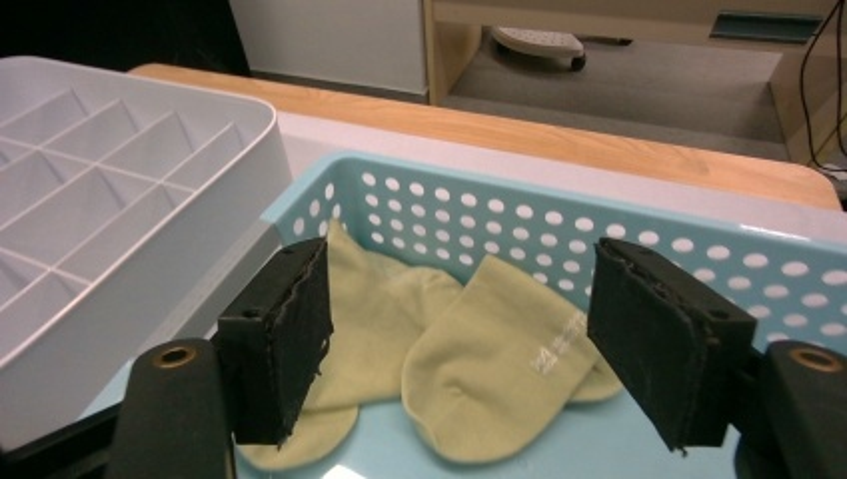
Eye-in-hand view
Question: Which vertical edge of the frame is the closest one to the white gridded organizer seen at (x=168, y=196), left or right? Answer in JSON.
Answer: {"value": "left"}

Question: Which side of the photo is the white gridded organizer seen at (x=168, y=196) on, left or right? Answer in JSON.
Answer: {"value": "left"}

